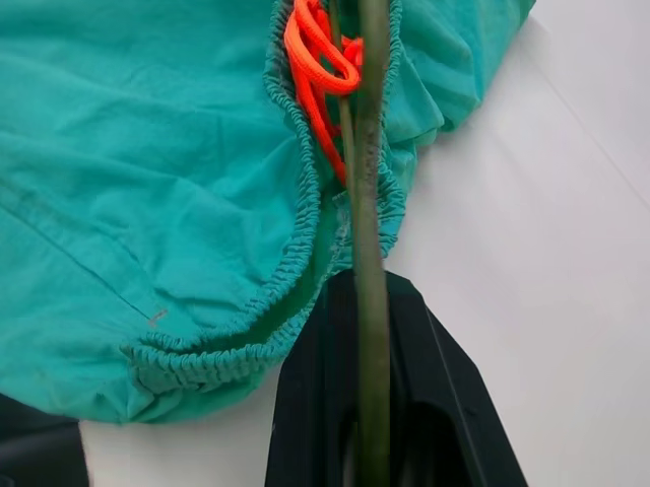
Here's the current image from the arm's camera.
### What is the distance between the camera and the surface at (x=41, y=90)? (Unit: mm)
approximately 179 millimetres

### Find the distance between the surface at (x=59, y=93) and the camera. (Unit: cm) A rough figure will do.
approximately 18 centimetres

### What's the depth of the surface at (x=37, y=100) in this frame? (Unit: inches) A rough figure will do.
approximately 7 inches

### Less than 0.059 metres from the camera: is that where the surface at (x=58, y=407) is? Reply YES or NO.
NO

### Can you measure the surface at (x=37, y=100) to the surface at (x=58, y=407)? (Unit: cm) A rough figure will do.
approximately 13 centimetres

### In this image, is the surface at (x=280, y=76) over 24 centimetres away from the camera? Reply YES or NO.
NO

